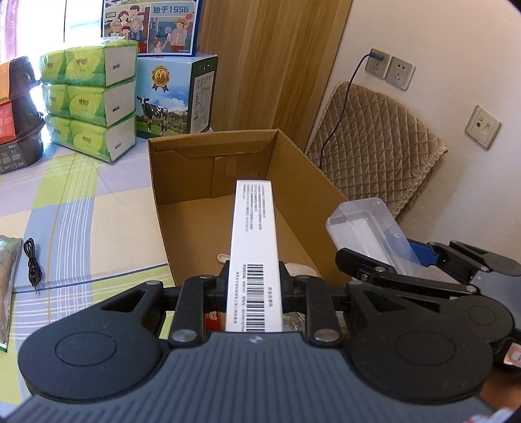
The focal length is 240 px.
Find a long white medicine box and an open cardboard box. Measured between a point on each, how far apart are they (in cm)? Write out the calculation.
Long white medicine box: pixel (254, 251), depth ≈ 12.1 cm
Open cardboard box: pixel (182, 169), depth ≈ 36.3 cm
Gap across the image ≈ 13.8 cm
Depth gap = 36.3 - 12.1 = 24.2 cm
Total distance = sqrt(gap across the image^2 + depth gap^2) = sqrt(13.8^2 + 24.2^2) = 27.9 cm
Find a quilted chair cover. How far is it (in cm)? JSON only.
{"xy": [371, 143], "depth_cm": 64.8}
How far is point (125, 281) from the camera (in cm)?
28.6
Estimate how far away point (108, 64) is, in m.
0.315
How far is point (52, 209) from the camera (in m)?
0.331
